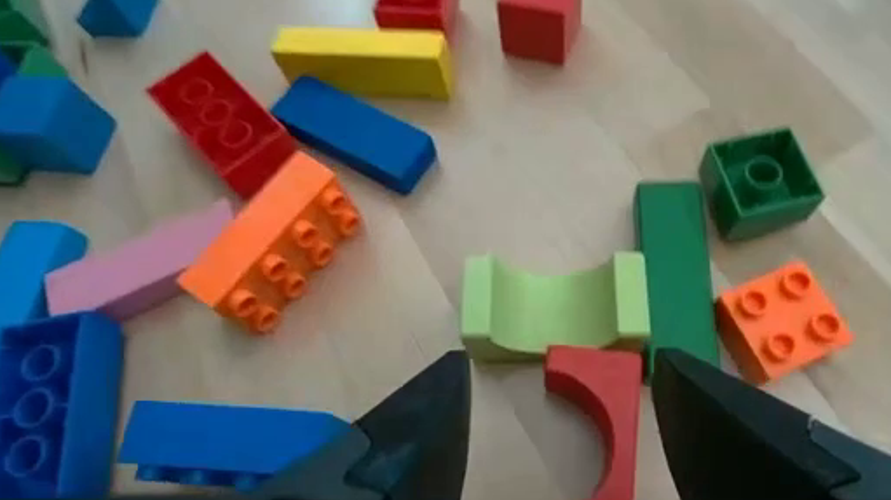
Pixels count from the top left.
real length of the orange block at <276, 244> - 6.1 cm.
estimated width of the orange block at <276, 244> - 3.4 cm.
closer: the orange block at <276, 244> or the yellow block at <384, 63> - The orange block.
